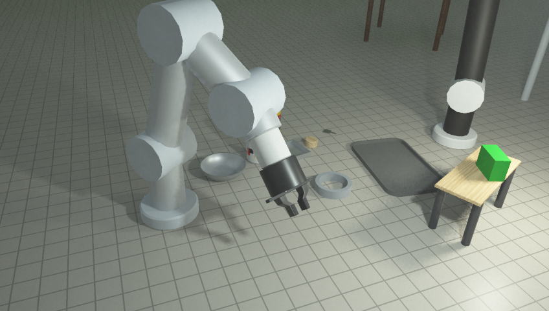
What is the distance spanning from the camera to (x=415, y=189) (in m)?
1.144

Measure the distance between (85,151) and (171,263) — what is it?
0.583 metres

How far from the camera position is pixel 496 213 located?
3.499 feet

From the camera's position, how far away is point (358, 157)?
4.215 feet

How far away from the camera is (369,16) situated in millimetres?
2341

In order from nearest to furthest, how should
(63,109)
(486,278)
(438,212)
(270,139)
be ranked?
(270,139) < (486,278) < (438,212) < (63,109)

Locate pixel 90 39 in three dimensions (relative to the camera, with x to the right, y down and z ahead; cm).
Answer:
(-101.5, -64.0, 232.8)

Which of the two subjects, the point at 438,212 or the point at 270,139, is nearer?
the point at 270,139

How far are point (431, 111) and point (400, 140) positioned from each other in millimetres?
315

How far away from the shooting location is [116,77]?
1830mm

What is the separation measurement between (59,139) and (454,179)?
1.163 metres

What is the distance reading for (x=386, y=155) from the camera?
1297 millimetres

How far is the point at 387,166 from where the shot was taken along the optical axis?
1242 millimetres

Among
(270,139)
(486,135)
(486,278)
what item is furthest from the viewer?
(486,135)

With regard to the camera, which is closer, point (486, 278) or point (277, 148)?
point (277, 148)

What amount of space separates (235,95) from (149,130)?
0.763ft

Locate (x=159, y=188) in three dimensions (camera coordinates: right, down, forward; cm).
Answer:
(-26.0, 7.4, 95.4)

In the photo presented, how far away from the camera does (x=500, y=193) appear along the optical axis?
1.067 meters

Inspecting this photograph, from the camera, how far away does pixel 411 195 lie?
1124 mm

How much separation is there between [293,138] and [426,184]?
441 millimetres

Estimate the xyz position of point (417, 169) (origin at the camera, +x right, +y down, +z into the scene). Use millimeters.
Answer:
(419, 41, 1233)

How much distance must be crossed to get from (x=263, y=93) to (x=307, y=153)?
0.522 m

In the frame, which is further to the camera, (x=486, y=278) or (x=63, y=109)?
(x=63, y=109)
